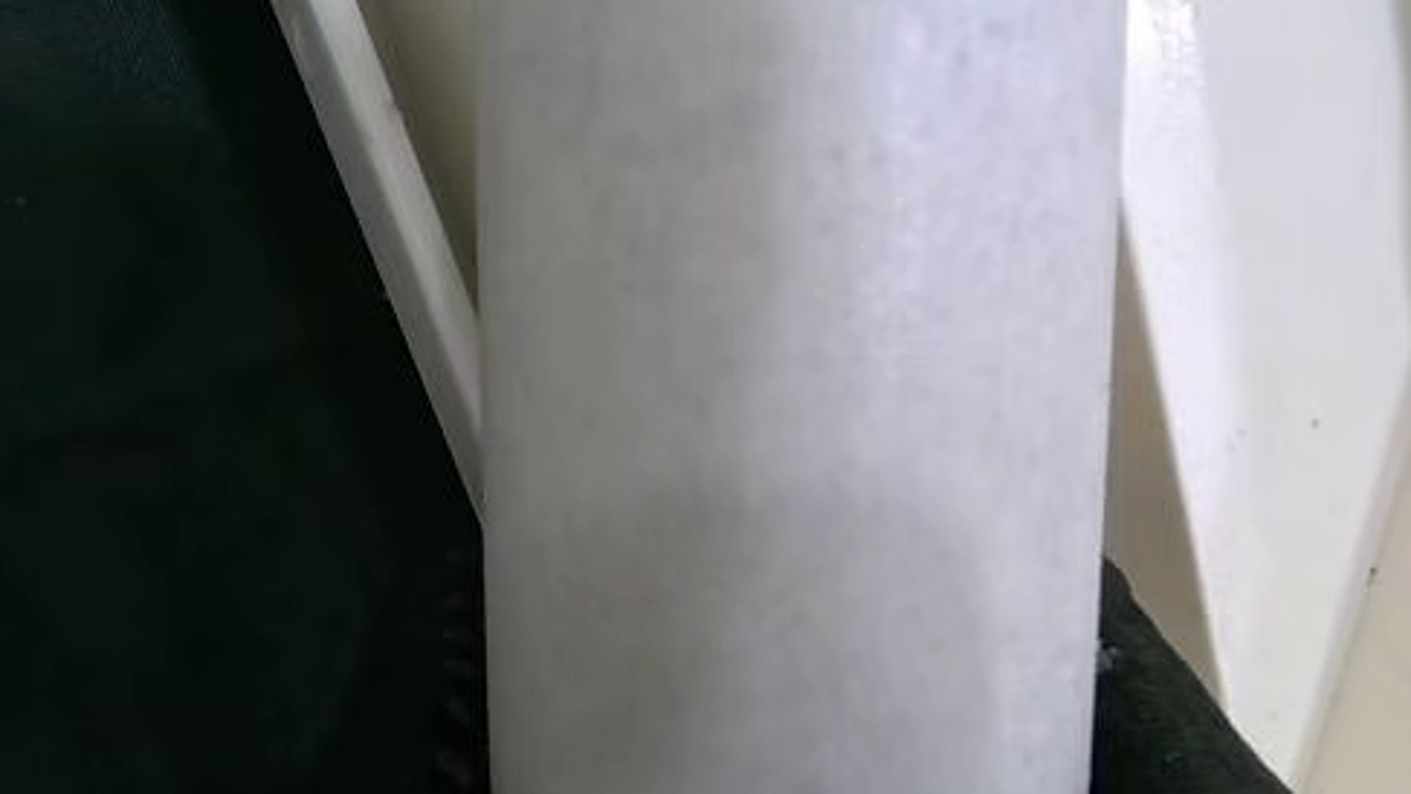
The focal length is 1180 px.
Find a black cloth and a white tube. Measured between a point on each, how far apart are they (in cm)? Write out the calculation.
Black cloth: at (79, 470), depth ~ 13.4 cm
White tube: at (798, 65), depth ~ 5.4 cm
Offset in the image plane ~ 7.2 cm
Depth offset = 13.4 - 5.4 = 8.0 cm
Straight-line distance = sqrt(offset in the image plane**2 + depth offset**2) = sqrt(7.2**2 + 8.0**2) = 10.8 cm
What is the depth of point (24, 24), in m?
0.129
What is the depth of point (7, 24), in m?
0.128
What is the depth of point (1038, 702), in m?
0.060
